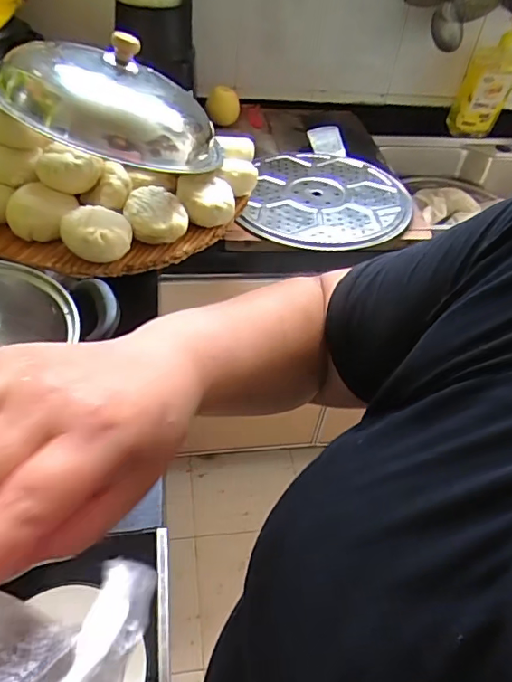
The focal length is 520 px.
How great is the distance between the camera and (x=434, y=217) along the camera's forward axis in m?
1.209

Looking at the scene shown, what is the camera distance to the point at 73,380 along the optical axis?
0.626ft

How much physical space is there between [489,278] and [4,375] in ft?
0.721

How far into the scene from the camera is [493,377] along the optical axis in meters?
0.228

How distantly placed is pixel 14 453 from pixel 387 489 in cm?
15.3

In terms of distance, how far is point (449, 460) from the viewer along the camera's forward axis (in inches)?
8.63

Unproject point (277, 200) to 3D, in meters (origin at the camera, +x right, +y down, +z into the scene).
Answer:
(0.039, -0.261, 0.959)

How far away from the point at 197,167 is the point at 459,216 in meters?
0.784

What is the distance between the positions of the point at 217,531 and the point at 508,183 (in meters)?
1.178

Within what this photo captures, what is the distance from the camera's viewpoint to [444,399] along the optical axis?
0.790 feet

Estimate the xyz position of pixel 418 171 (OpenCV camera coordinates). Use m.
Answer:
(0.419, -0.437, 1.331)

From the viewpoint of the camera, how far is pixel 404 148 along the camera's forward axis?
130.7 cm

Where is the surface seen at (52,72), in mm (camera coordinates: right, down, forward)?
(-246, -325, 626)

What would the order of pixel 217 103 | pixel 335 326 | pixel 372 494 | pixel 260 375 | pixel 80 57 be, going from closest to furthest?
pixel 372 494 → pixel 260 375 → pixel 335 326 → pixel 80 57 → pixel 217 103

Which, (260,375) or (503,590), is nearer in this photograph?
(503,590)

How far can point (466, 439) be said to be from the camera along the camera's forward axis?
0.220 m

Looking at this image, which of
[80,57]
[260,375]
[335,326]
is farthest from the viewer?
[80,57]

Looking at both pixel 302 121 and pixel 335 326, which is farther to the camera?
pixel 302 121

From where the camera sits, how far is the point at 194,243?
2.271 ft

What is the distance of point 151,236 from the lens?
0.654 metres

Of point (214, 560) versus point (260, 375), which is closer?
point (260, 375)

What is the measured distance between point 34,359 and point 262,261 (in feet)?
2.376

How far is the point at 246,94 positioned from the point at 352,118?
0.891 ft
